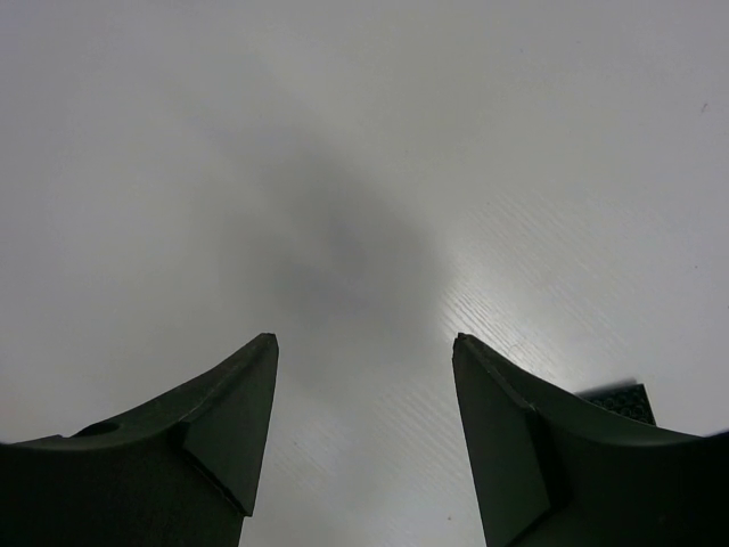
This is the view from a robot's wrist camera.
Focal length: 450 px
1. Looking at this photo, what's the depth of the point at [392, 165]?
Around 303 mm.
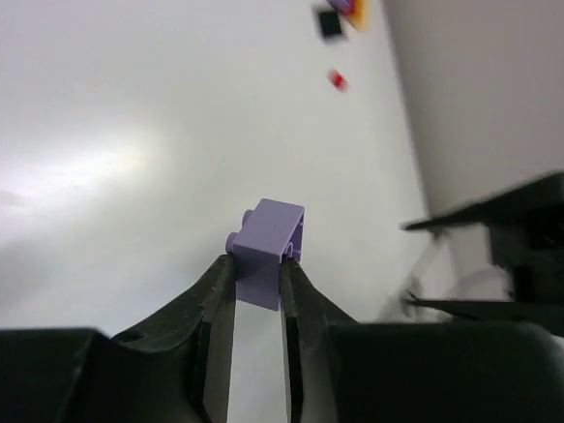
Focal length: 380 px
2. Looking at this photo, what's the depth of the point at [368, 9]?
Around 673 mm.
